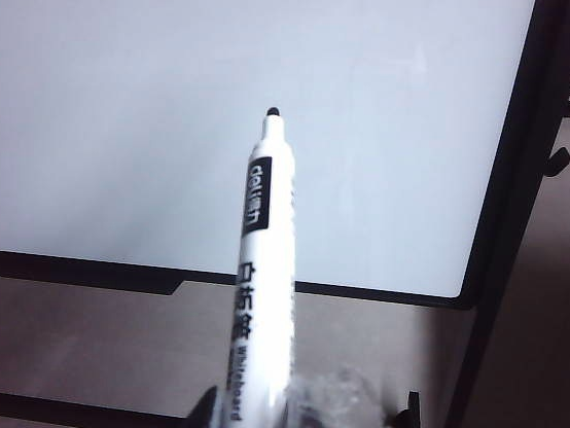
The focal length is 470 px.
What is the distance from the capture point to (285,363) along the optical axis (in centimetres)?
10.4

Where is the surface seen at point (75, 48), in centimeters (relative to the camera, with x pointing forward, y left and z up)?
(40.6, 17.7, 14.0)

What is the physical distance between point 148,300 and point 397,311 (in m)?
0.824

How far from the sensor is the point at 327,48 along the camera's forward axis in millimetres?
368

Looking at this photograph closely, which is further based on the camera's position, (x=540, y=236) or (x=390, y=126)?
(x=540, y=236)

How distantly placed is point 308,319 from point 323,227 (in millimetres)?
1059

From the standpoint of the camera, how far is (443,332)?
142.5cm

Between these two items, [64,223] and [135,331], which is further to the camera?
[135,331]

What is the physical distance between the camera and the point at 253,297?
0.112 metres

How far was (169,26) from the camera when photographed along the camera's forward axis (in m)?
0.380

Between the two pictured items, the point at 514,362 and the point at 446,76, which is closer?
the point at 446,76

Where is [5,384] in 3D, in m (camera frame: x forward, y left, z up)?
(1.360, 0.789, -0.482)

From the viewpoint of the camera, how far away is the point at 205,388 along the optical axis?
1308mm

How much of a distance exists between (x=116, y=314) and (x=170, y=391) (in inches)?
14.67

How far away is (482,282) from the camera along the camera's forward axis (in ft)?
1.549

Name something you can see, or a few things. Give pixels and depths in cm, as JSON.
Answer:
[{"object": "marker pen", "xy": [255, 277], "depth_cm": 11.6}]

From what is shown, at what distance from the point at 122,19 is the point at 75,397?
3.994 feet

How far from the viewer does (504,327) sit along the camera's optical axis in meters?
1.298
